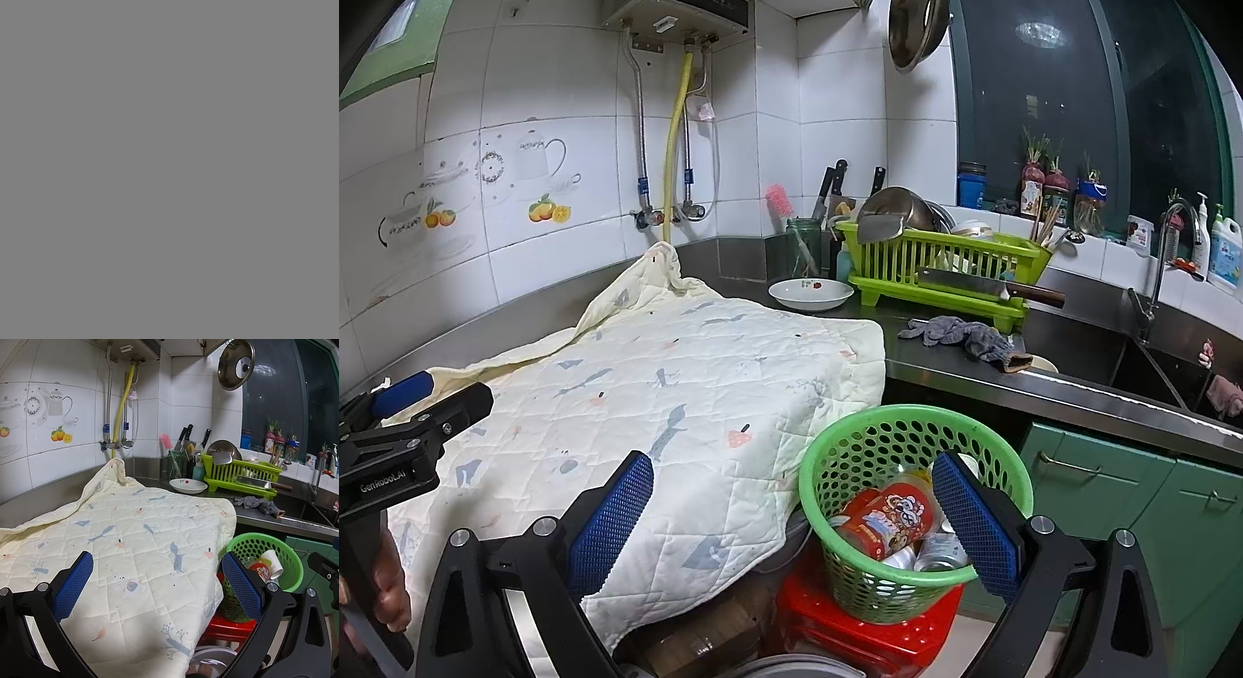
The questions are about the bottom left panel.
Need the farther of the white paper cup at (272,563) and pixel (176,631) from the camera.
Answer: The white paper cup at (272,563)
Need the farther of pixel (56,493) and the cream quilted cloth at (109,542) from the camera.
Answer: Pixel (56,493)
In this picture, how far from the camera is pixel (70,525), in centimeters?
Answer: Roughly 41 centimeters
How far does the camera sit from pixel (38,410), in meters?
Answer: Roughly 0.30 meters
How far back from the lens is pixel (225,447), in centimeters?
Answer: Roughly 72 centimeters
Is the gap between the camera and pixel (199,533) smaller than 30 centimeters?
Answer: No
